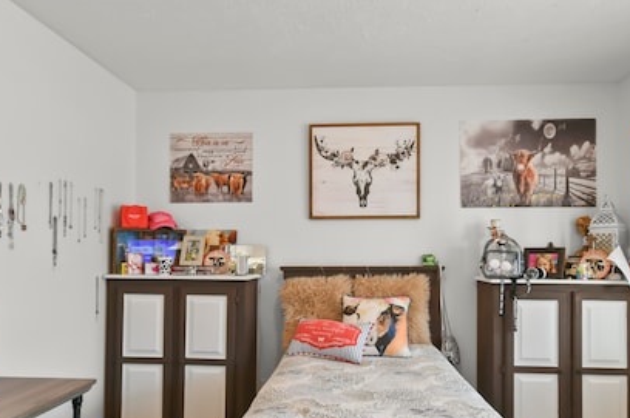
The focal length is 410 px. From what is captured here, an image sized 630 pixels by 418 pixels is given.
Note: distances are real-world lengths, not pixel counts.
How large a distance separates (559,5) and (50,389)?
2.88m

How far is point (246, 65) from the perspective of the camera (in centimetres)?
290

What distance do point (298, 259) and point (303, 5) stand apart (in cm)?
170

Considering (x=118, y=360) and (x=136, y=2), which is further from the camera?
(x=118, y=360)

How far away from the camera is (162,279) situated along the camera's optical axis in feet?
9.29

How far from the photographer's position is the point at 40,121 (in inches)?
96.9

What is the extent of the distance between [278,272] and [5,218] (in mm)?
1645

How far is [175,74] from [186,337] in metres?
1.84

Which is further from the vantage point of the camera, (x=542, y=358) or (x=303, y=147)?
(x=303, y=147)

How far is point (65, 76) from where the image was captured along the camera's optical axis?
2.69m

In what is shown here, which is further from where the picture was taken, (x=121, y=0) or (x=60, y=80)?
(x=60, y=80)

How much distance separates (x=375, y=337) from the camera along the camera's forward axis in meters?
2.57

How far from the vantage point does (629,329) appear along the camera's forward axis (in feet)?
7.70

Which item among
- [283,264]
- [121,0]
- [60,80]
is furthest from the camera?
[283,264]

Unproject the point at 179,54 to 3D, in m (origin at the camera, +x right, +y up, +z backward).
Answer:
(-0.84, 0.96, -2.79)

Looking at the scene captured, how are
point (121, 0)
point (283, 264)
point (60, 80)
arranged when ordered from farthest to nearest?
point (283, 264) → point (60, 80) → point (121, 0)

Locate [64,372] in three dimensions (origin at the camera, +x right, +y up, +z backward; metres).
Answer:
(-1.48, -0.99, -2.47)

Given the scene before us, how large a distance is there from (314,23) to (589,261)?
223 centimetres

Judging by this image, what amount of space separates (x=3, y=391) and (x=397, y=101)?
284cm

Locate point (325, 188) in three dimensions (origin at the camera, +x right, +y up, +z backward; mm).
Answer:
(91, 137, -3156)

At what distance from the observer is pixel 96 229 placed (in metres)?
2.88

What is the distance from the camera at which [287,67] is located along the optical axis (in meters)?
2.90

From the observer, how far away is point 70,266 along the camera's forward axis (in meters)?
2.62
